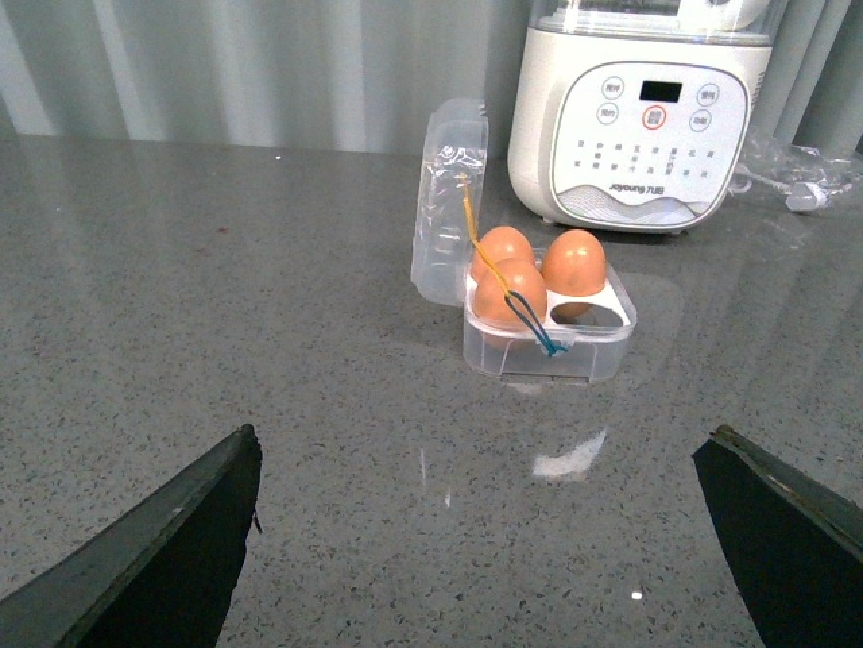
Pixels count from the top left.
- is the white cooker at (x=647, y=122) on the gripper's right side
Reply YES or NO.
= YES
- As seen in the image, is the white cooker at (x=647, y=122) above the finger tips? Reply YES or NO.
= YES
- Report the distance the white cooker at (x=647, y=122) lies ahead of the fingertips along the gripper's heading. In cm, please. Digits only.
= 37.9
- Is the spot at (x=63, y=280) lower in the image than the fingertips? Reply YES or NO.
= NO
